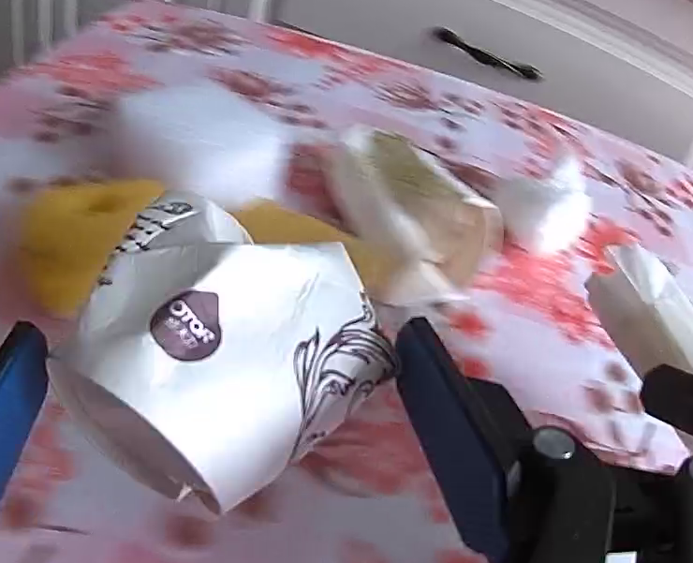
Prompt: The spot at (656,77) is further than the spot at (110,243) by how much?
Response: 32.2 centimeters

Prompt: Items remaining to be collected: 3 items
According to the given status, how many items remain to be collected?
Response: 3 items

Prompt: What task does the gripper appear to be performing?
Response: Picking up discarded items

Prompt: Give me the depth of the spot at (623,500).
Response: 7.8 centimeters

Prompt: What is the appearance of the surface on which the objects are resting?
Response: The objects are resting on a pale surface with a pink and red floral pattern.

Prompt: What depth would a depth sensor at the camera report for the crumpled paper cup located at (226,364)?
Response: 9.6 centimeters

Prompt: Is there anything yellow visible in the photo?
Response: Yes, there is.

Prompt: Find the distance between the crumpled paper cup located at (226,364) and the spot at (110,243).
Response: 14.1 centimeters

